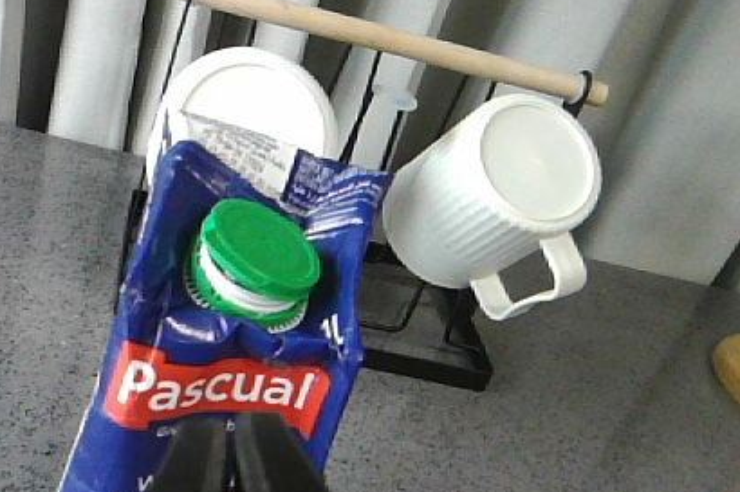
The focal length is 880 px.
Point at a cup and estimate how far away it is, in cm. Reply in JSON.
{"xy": [497, 193], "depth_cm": 42.7}
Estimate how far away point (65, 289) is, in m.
0.501
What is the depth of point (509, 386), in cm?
53.9
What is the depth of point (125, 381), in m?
0.196
